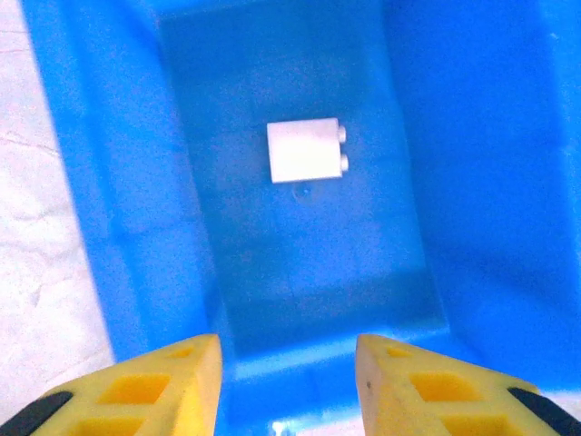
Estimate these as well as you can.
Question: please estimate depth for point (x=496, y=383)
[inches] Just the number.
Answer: 2.5

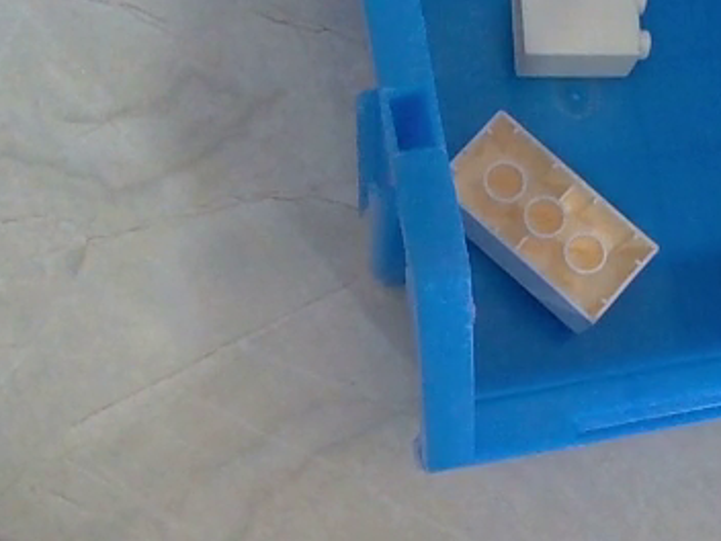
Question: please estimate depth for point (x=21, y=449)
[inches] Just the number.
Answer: 9.8

